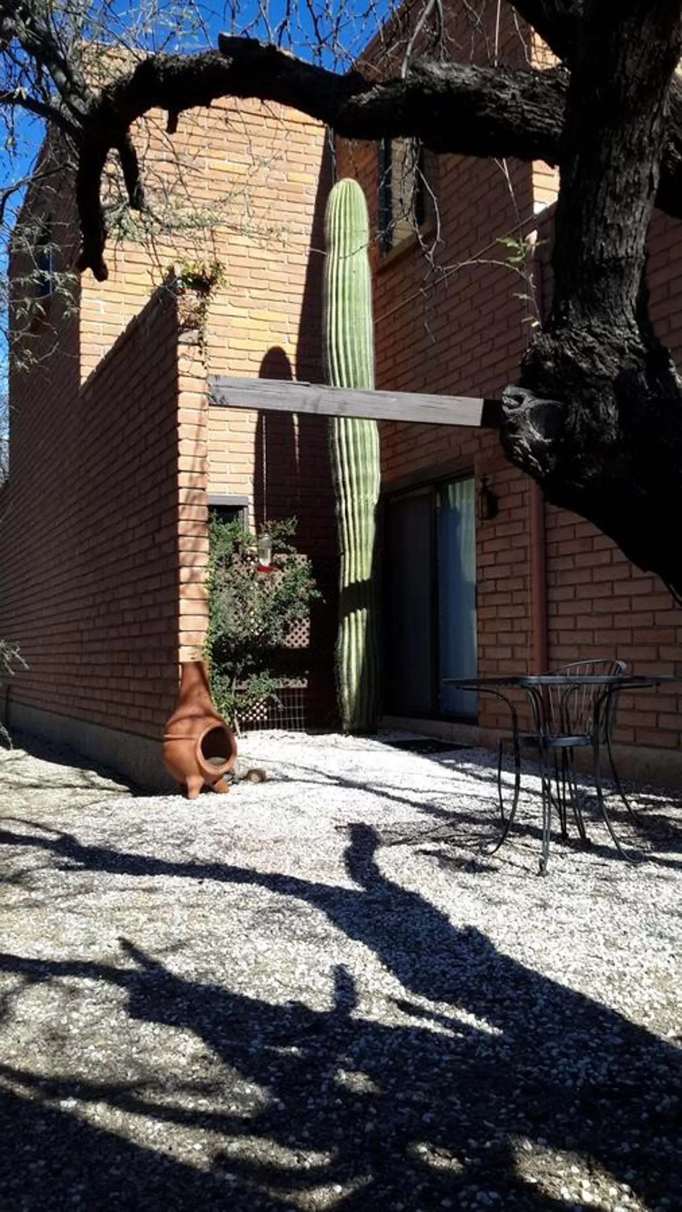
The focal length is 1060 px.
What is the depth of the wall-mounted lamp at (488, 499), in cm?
813.3
